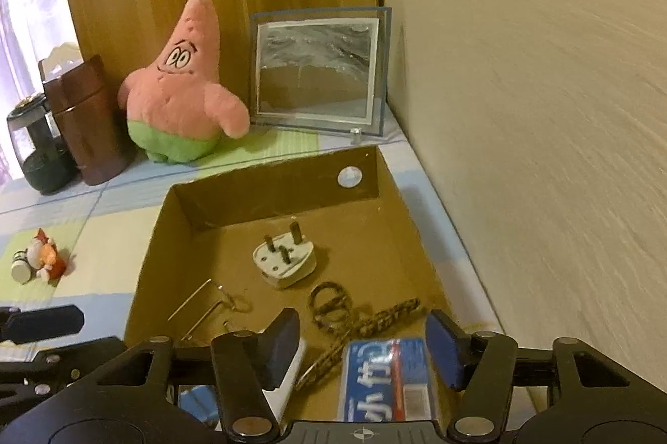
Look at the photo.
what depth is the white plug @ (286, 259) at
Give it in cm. 31 cm
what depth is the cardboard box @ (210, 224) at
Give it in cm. 38 cm
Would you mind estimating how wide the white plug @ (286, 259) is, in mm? 50 mm
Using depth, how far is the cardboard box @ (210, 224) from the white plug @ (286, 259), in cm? 12 cm
